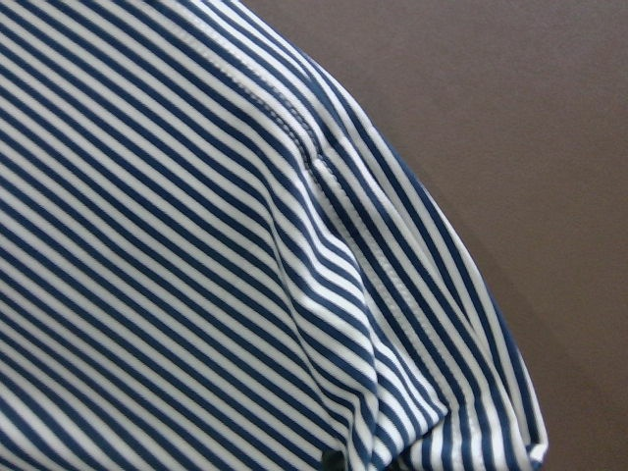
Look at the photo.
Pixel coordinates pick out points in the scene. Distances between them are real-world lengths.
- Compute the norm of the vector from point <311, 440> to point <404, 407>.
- 3.6 cm
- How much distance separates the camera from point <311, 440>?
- 16.1 cm
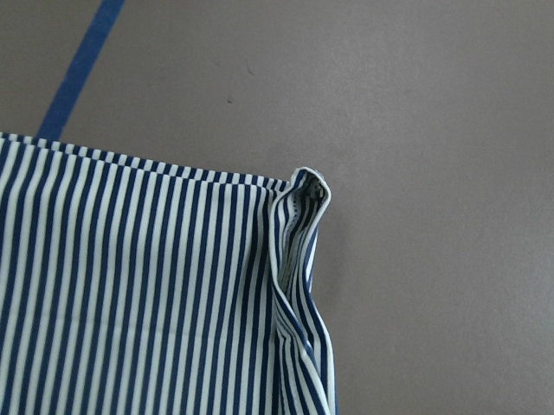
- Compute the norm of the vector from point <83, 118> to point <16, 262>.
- 6.9 cm
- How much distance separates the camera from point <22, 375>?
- 16.0 cm
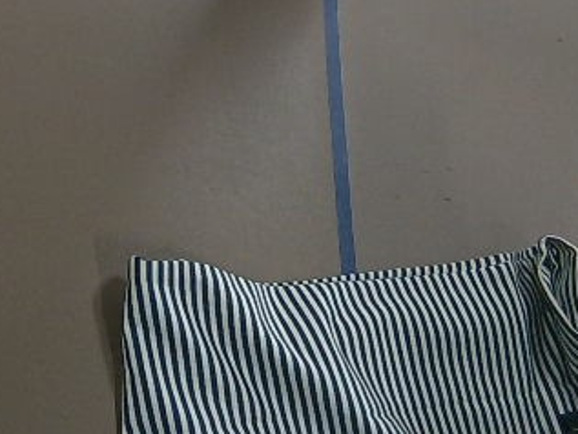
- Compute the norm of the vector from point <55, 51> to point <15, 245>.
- 11.8 cm
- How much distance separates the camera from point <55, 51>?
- 47.2 cm
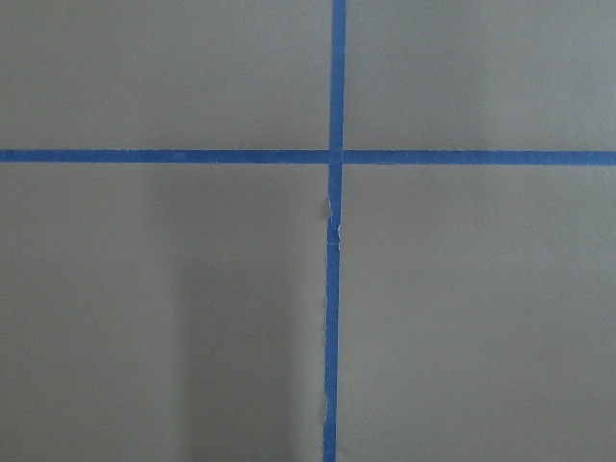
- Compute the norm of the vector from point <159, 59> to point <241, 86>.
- 6.6 cm
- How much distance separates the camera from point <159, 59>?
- 33.6 cm
